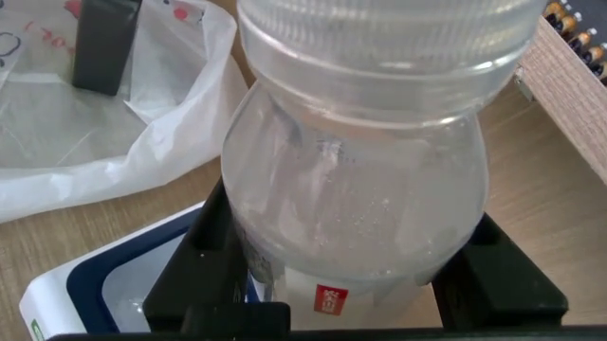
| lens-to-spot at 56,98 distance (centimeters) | 27.2 |
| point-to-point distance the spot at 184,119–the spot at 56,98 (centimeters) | 12.6 |
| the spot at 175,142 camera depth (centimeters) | 25.4 |
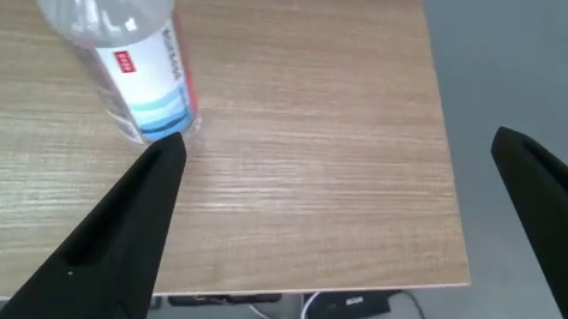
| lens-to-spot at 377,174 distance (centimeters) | 33.5 |
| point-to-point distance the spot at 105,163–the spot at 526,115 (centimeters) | 139.7 |
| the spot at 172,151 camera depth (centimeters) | 12.2 |
